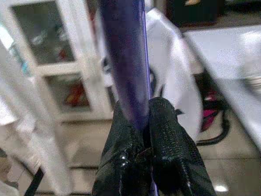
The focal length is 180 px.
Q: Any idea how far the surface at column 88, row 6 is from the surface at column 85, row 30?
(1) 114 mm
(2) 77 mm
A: 1
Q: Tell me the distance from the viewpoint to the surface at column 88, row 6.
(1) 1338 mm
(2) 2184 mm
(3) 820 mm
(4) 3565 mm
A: 3
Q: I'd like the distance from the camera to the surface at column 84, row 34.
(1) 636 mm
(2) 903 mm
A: 2
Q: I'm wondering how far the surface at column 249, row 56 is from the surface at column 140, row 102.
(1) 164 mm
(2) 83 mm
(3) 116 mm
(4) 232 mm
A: 4
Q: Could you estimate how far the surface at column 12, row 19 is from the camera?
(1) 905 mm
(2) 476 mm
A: 1
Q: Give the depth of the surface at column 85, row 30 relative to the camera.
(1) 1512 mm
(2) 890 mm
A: 2
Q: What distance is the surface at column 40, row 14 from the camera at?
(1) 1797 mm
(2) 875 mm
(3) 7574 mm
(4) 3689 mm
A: 2
